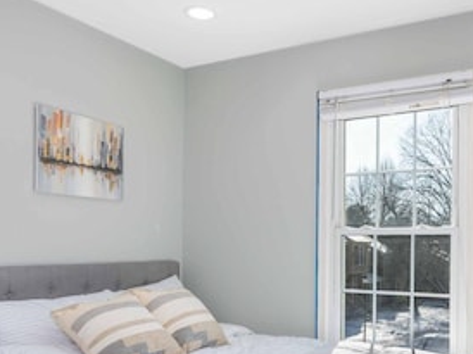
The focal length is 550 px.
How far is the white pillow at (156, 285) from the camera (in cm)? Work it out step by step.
Opposite edges: (131, 292), (179, 277)
Real size ≈ 33.7 cm
Size in pixels = √((179 - 131)² + (292 - 277)²) = 50 px
Depth = focal length × real size / size in pixels = 550 × 33.7 / 50 = 370.7 cm
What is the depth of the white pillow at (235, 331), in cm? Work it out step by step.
Opposite edges: (223, 332), (254, 332)
Real size ≈ 19.0 cm
Size in pixels = 254 - 223 = 31 px
Depth = focal length × real size / size in pixels = 550 × 19.0 / 31 = 337.1 cm
